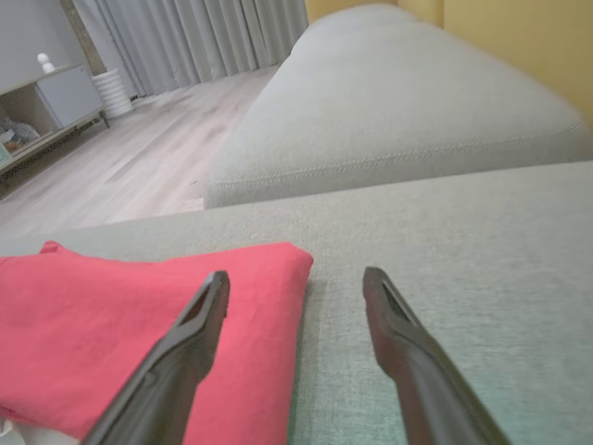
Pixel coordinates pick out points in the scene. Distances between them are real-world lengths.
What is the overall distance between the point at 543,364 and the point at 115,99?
11.481 ft

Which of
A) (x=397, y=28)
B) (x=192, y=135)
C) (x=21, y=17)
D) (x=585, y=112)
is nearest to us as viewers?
(x=585, y=112)

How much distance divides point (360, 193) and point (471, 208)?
9.7cm

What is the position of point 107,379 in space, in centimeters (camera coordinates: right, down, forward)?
(-8.5, 7.0, 14.0)

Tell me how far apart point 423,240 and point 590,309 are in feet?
0.303

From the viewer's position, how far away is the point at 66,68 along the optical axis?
2.411 meters

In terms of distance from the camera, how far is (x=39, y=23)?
102.68 inches

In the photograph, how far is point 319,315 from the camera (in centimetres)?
18.0

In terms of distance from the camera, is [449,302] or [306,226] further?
[306,226]

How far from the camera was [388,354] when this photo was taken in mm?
82

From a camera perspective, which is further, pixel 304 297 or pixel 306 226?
pixel 306 226

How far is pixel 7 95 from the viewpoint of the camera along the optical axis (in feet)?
7.207

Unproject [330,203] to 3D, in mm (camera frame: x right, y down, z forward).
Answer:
(30, -17, 302)

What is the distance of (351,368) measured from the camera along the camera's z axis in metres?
0.149

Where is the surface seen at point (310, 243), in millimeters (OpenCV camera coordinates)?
(10, 16, 244)

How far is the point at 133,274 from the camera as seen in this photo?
0.177 metres

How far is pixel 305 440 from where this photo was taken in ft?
0.415

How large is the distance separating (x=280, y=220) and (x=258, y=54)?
11.559ft

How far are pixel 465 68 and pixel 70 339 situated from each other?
679 millimetres

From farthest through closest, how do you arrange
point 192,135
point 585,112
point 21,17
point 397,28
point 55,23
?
point 55,23
point 21,17
point 192,135
point 397,28
point 585,112

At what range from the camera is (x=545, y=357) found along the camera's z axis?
135 millimetres

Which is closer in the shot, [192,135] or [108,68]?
[192,135]

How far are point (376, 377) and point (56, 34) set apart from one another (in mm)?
3687
